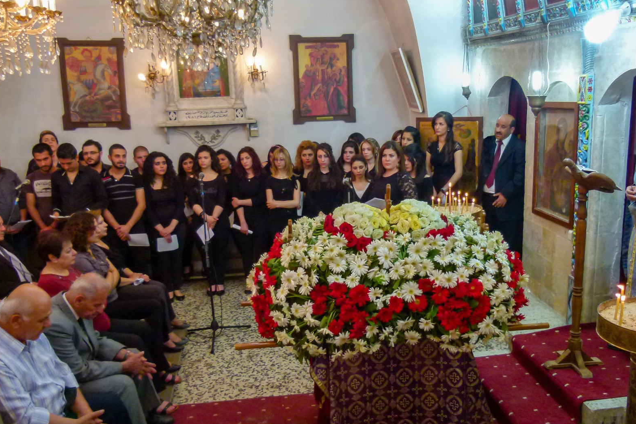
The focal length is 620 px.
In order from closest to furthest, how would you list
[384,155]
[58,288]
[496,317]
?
[496,317] < [58,288] < [384,155]

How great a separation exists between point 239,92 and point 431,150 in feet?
10.6

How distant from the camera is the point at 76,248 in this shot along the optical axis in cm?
494

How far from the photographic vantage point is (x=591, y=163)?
532 cm

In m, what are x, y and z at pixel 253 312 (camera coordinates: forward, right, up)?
(6.87, -0.72, -1.12)

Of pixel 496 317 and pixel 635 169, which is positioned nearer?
pixel 496 317

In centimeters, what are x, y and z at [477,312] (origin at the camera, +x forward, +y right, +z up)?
(343, 90, -56)

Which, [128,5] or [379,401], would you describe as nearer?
[379,401]

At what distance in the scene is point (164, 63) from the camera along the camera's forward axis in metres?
8.93

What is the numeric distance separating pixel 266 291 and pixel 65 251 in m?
1.57

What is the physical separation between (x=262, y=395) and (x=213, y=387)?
0.45 m

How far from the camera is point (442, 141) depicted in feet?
24.4

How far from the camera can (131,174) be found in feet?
24.1

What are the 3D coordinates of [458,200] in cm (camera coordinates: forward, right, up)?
(558, 129, 11)

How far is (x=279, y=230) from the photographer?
7.47 metres

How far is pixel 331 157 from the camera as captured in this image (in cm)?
740

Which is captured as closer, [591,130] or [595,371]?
[595,371]

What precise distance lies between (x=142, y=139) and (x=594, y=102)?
6.40 m

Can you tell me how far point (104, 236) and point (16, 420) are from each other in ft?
13.2

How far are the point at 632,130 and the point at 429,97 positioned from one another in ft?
10.4

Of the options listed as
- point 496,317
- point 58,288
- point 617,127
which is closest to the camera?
point 496,317

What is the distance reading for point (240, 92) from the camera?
9.25 metres

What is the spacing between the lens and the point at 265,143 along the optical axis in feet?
31.1
